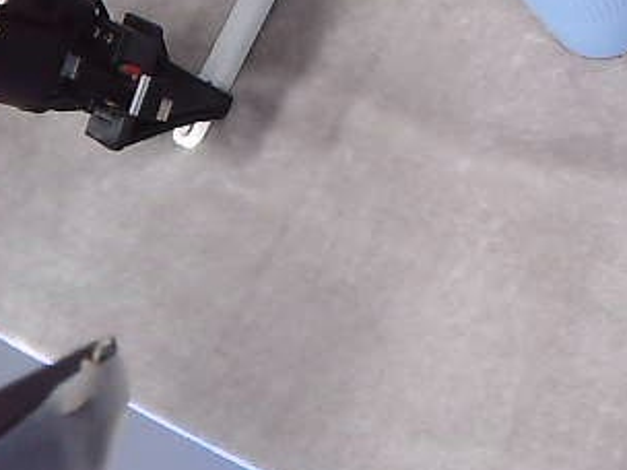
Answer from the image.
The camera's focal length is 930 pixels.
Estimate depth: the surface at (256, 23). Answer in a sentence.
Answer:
The estimated depth of the surface at (256, 23) from the camera is 20.2in.
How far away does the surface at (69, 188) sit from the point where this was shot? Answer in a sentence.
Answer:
Judging by eye, the surface at (69, 188) is 21.6in from the camera.
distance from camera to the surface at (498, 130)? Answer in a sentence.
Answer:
The estimated depth of the surface at (498, 130) from the camera is 16.7in.
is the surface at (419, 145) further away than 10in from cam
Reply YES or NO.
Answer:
YES
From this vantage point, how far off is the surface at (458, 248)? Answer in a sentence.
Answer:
Measured from the camera, the surface at (458, 248) is 16.3in away.
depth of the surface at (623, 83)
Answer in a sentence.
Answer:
From where the picture was taken, the surface at (623, 83) is about 15.7in away.
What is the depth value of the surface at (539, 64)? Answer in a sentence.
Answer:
The depth of the surface at (539, 64) is 16.7in.
